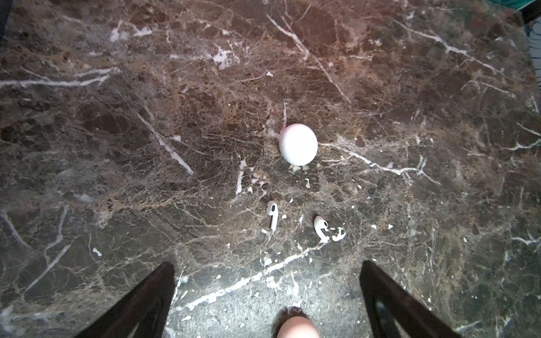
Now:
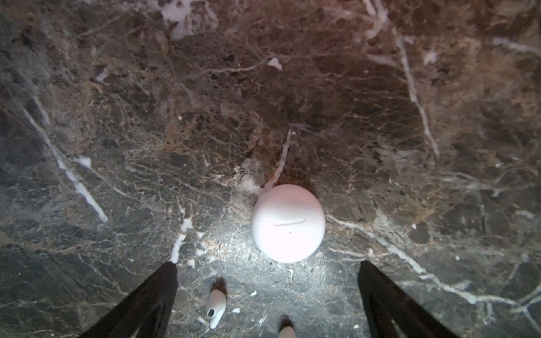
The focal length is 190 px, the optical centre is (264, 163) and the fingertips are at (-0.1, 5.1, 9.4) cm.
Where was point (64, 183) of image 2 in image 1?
[163, 154]
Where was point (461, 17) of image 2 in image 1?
[335, 49]
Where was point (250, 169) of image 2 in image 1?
[270, 125]
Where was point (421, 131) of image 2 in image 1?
[339, 93]
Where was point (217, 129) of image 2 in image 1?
[249, 107]
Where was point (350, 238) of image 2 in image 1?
[330, 152]
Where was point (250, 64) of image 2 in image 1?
[258, 75]
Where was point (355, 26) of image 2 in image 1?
[298, 56]
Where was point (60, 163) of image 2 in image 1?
[160, 142]
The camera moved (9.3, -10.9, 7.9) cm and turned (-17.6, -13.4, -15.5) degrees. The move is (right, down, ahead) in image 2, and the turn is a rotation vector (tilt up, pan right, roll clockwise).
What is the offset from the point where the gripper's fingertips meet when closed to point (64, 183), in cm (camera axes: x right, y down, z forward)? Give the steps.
Match in image 1: (163, 154)
Lens distortion: small
With the camera's turn undone = (163, 154) rotated by (17.6, 13.4, 15.5) degrees = (222, 75)
Disparity in x = 222 - 64 = 158 px
Pixels from centre = 222 - 264 = -42 px
Depth = (focal length × move right - pixels from centre × move ahead) / disparity = (190 × 9.3 - (-42) × 7.9) / 158 = (1767 - (-331.8)) / 158 = 2098.8 / 158 = 13.3 cm
Right of the camera = (x - centre x) × depth / focal length = (64 - 264) × 13.3 / 190 = -14.0 cm
Down from the camera = (y - centre y) × depth / focal length = (183 - 163) × 13.3 / 190 = 1.4 cm
Offset = (right, down, depth) - fingertips = (-14.0, 1.4, 13.3) - (-0.1, 5.1, 9.4) = (-13.9, -3.7, 3.9) cm
Between the fingers? no
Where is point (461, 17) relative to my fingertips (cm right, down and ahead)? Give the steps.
Match in image 1: (335, 49)
Lens distortion: small, but non-square pixels can throw off triangulation
Estimated depth ≈ 12.0 cm
Right of the camera ≈ 12.5 cm
Down from the camera ≈ -8.6 cm
Offset = (right, down, depth) - fingertips = (12.5, -8.6, 12.0) - (-0.1, 5.1, 9.4) = (12.6, -13.7, 2.6) cm
Between the fingers? no
